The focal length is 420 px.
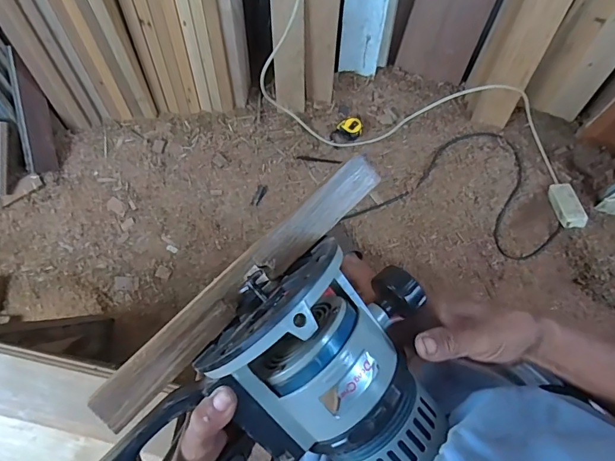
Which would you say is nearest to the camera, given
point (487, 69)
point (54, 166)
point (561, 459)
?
point (561, 459)

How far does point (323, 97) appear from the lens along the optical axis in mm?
1379

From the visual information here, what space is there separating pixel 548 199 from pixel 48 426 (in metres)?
1.360

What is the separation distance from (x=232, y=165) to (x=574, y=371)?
3.791 ft

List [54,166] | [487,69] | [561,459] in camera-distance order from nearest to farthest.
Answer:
[561,459], [487,69], [54,166]

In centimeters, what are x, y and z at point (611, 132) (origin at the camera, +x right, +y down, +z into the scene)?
(92.5, -29.7, 129.0)

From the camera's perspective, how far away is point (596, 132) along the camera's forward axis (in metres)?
1.329

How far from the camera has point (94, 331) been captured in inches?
44.84

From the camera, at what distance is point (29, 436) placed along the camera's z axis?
0.604 metres

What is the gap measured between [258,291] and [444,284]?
1021 mm

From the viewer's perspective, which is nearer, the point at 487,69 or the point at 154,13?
the point at 154,13

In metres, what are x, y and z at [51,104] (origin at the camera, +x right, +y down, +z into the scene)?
(-0.802, -0.395, 1.328)

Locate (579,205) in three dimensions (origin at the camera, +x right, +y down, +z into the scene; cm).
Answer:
(77.5, -7.2, 120.8)

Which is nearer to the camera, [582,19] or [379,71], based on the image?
[582,19]

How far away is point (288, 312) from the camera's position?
0.299 m

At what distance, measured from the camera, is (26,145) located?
1336 mm

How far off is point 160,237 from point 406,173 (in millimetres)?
802

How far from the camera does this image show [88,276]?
4.295 ft

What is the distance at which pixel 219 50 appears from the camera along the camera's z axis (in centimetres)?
122.0

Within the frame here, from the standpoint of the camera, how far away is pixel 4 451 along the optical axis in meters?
0.604

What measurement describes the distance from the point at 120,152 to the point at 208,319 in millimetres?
1227

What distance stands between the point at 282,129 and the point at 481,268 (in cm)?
75.4
